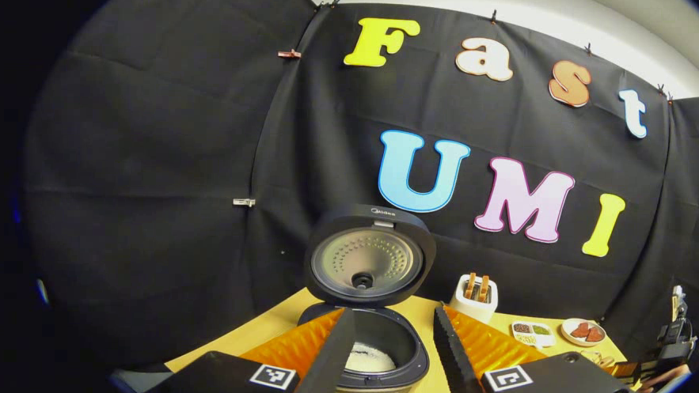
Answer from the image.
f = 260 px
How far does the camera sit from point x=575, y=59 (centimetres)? Seen from the camera, point x=575, y=59 lies at a depth of 56.8 cm.
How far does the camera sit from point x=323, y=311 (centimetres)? Seen from the camera, point x=323, y=311 lies at a depth of 45.0 cm.
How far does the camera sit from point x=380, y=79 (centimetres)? Seen from the camera, point x=380, y=79 lies at a depth of 91.5 cm.
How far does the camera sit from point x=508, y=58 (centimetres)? Seen from the camera, point x=508, y=58 lies at a depth of 71.3 cm.
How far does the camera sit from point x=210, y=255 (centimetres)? Seen from the camera, point x=210, y=255 lies at a depth of 84.6 cm.
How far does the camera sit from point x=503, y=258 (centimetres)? Seen from the camera, point x=503, y=258 lies at a depth of 77.7 cm.
